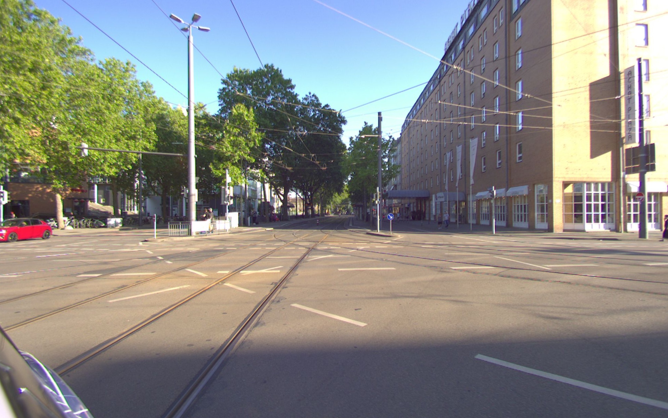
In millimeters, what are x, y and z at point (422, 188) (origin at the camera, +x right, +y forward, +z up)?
(18089, 71498, 4148)

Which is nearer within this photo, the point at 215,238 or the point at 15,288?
the point at 15,288

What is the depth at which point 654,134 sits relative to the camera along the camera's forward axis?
90.6 ft

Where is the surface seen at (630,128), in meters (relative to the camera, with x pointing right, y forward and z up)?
(22.49, 26.72, 5.93)

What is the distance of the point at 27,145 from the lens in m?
26.5

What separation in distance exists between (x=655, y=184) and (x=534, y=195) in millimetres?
8325

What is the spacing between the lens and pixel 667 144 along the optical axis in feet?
90.7

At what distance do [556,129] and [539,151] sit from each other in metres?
2.18

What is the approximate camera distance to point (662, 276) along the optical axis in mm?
8172

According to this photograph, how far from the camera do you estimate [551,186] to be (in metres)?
27.0

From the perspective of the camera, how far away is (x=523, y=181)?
31.1 metres

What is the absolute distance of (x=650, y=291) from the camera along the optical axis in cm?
674

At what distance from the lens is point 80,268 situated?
33.5ft

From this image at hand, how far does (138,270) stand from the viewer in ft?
32.3

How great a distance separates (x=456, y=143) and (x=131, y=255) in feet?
146

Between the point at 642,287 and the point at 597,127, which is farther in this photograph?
the point at 597,127

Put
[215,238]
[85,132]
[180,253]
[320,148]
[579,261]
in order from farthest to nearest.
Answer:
1. [320,148]
2. [85,132]
3. [215,238]
4. [180,253]
5. [579,261]

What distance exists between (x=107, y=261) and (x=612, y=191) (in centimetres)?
3384

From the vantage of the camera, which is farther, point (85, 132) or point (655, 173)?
point (85, 132)

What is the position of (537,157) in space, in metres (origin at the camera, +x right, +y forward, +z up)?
(16.72, 28.87, 4.11)

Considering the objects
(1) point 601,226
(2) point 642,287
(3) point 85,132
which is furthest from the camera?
(3) point 85,132

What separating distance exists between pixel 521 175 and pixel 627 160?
23.7 feet

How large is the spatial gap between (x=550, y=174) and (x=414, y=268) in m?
22.8
